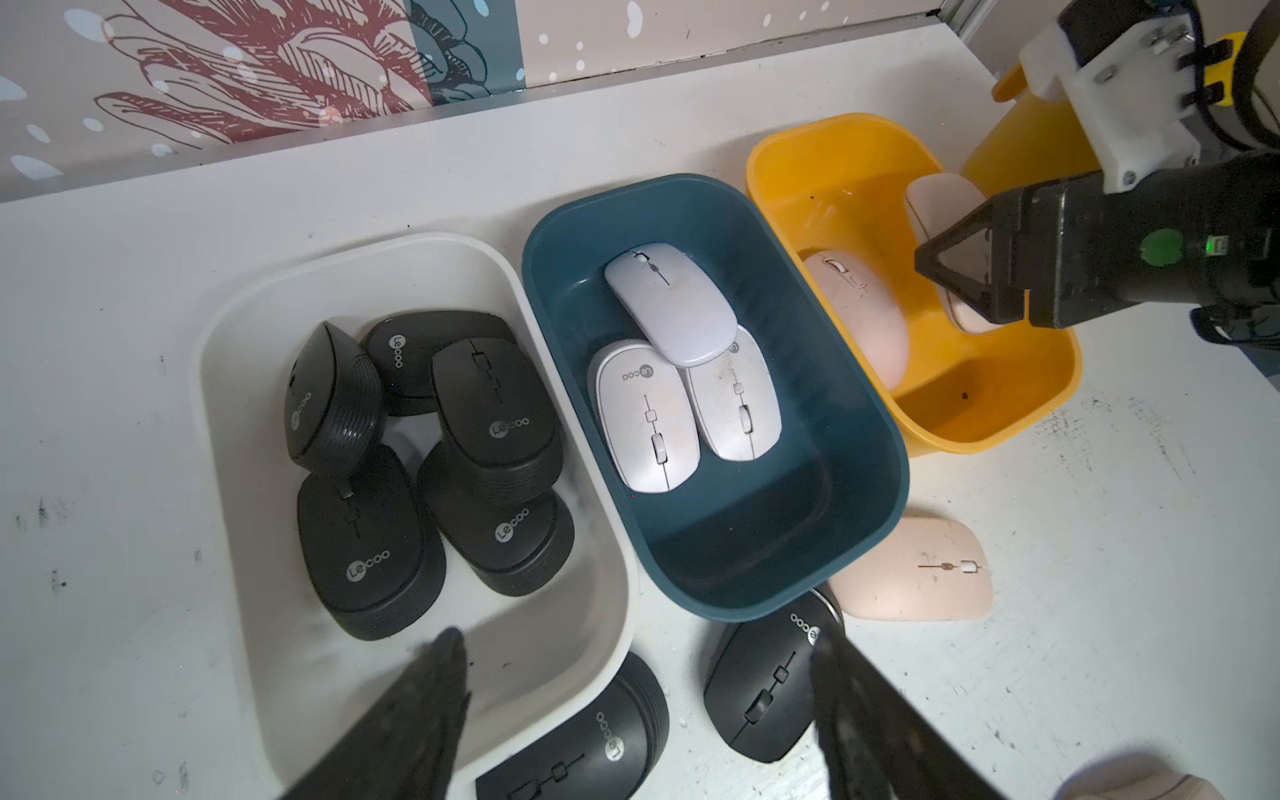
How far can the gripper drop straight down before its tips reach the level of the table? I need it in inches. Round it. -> 7 in
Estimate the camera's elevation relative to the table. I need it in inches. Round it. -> 11 in
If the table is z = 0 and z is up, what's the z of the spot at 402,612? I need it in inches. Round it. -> 1 in
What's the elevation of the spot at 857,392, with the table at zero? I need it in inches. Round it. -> 2 in
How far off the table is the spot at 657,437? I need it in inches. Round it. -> 1 in
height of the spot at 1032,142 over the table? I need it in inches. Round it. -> 3 in
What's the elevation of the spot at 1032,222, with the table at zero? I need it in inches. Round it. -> 6 in
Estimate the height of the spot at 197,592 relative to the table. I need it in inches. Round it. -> 0 in
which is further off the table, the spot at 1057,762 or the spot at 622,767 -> the spot at 622,767
